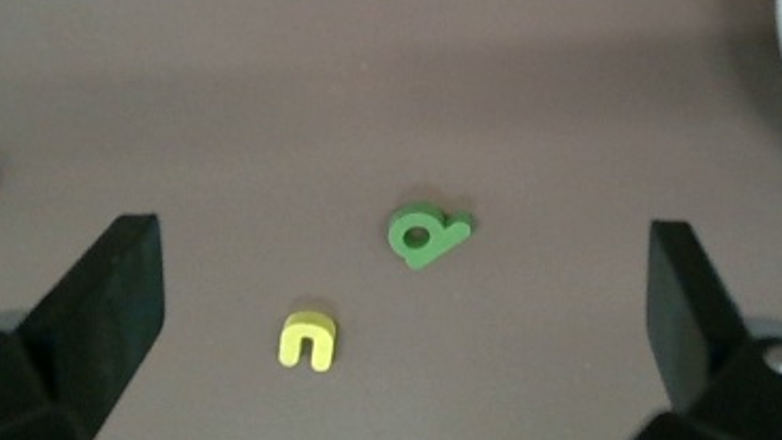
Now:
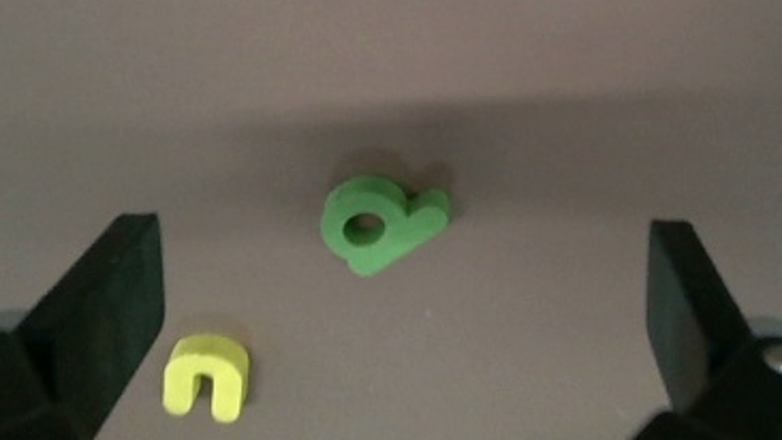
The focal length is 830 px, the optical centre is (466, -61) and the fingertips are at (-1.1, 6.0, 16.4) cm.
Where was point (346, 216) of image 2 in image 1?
[405, 229]
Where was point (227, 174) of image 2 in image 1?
[325, 200]
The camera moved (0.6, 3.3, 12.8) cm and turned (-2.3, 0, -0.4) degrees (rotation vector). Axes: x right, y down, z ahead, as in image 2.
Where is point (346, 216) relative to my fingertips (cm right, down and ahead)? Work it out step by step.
Match in image 1: (405, 229)
Lens distortion: small
Without the rotation = (405, 229) rotated by (2.3, 0, 0.4) degrees = (404, 192)
Shift in x = 404 - 346 = 58 px
Pixels from centre = 404 - 466 = -62 px
Depth = (focal length * move right - pixels from centre * move ahead) / shift = (830 * 0.6 - (-62) * 12.8) / 58 = (498 - (-793.6)) / 58 = 1291.6 / 58 = 22.3 cm
Right of the camera = (x - centre x) * depth / focal length = (346 - 466) * 22.3 / 830 = -3.2 cm
Down from the camera = (y - centre y) * depth / focal length = (216 - (-61)) * 22.3 / 830 = 7.4 cm
From the fingertips = (right, down, depth) - fingertips = (-3.2, 7.4, 22.3) - (-1.1, 6.0, 16.4) = (-2.1, 1.4, 5.9) cm
If I closed now, would that point be between the fingertips? no
